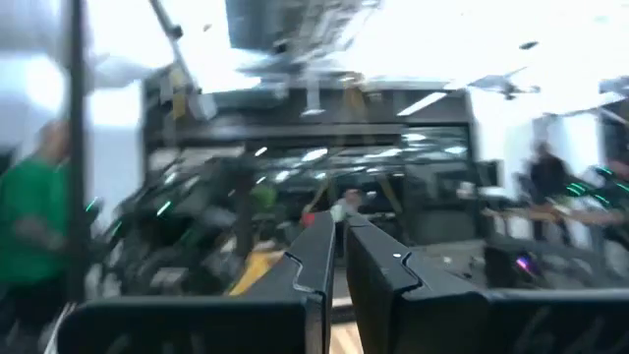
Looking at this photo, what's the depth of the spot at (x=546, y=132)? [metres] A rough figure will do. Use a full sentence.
The camera is separated from the spot at (x=546, y=132) by 3.73 m.
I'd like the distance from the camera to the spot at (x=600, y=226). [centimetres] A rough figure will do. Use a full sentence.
The estimated depth of the spot at (x=600, y=226) from the camera is 272 cm.
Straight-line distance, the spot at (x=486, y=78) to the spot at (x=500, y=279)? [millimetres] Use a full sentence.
The spot at (x=486, y=78) and the spot at (x=500, y=279) sit about 2612 mm from each other.
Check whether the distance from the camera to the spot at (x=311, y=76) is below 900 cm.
yes
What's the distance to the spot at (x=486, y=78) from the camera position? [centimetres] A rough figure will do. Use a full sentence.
The distance from the camera to the spot at (x=486, y=78) is 422 cm.
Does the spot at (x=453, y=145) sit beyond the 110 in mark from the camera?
yes
